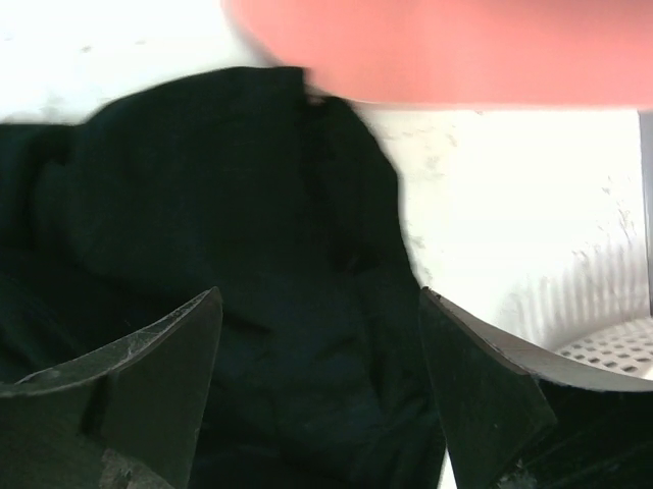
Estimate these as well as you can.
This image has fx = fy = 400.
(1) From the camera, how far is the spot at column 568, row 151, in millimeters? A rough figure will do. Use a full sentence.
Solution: The z-distance from the camera to the spot at column 568, row 151 is 302 mm.
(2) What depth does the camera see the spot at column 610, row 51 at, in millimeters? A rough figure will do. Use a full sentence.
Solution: Seen from the camera, the spot at column 610, row 51 lies at a depth of 269 mm.
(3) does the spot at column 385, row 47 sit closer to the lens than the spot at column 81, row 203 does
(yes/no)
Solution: no
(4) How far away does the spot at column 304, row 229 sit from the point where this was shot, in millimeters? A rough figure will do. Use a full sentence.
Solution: The estimated depth of the spot at column 304, row 229 from the camera is 216 mm.
